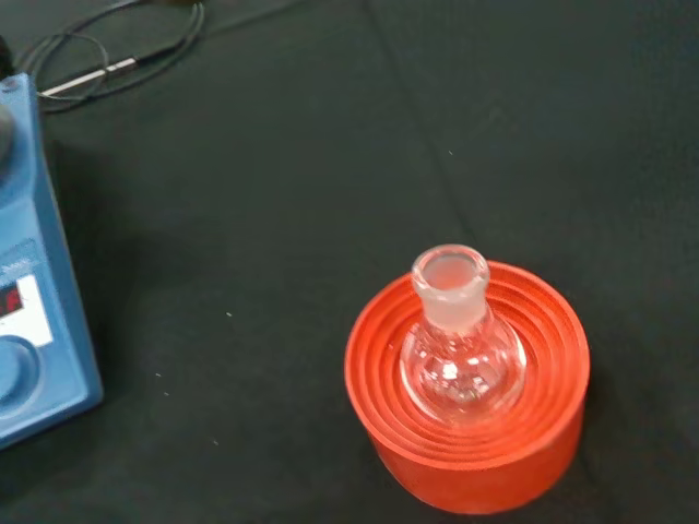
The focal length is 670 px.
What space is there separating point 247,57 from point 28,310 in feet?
0.891

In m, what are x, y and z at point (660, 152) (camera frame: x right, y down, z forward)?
(0.171, -0.062, 0.374)

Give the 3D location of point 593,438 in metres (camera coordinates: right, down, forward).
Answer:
(0.101, 0.074, 0.283)

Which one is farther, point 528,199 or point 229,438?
point 528,199

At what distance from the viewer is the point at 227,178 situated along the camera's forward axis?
43.8 cm

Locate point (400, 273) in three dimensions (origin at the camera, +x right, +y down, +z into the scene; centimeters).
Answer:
(2.6, 0.6, 35.9)

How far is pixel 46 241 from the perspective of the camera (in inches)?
14.10

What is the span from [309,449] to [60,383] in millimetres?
125

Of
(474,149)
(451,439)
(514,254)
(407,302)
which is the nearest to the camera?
(451,439)

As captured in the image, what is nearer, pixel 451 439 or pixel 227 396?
pixel 451 439

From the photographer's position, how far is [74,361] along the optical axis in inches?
12.88

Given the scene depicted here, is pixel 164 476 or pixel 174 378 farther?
pixel 174 378

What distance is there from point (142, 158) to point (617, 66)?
32.1cm

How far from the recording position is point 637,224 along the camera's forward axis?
347 mm

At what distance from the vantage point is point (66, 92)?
0.543m

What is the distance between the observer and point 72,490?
32.0 cm

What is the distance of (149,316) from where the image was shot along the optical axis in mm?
378

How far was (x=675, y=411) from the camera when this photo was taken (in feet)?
0.930

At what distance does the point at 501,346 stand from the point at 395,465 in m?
0.063

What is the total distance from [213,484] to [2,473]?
11.3cm

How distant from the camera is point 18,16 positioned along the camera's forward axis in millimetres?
648

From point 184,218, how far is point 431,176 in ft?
0.516

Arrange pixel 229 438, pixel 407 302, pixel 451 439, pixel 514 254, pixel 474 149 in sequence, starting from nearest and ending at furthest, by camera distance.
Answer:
pixel 451 439 → pixel 407 302 → pixel 229 438 → pixel 514 254 → pixel 474 149
